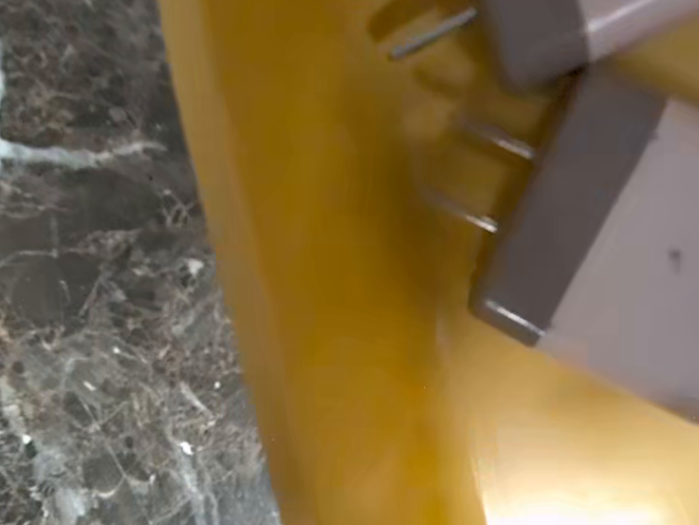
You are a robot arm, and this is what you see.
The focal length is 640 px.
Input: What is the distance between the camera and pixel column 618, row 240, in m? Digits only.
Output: 0.102
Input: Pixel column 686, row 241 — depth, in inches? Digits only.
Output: 4.0
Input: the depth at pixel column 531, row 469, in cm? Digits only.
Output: 14.0
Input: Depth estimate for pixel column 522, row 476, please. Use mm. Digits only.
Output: 141
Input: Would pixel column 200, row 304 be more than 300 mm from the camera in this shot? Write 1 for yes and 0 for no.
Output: 0
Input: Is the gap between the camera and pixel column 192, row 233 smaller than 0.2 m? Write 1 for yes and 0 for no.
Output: 1
